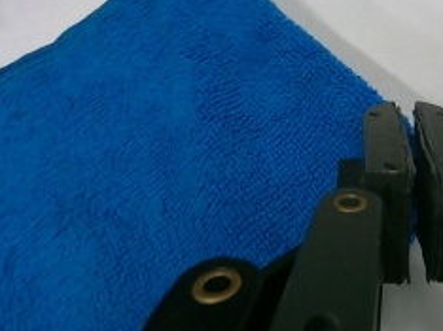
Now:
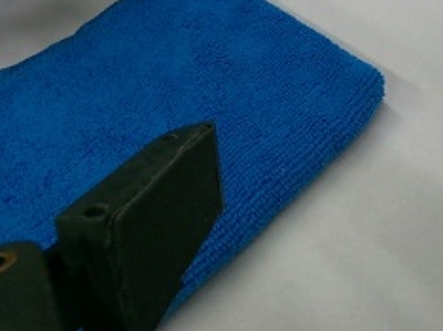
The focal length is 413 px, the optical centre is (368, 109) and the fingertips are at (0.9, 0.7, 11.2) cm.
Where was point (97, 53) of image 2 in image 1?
[81, 76]
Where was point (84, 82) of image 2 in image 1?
[63, 117]
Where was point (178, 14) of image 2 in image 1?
[179, 33]
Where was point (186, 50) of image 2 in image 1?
[187, 92]
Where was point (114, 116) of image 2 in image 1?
[97, 176]
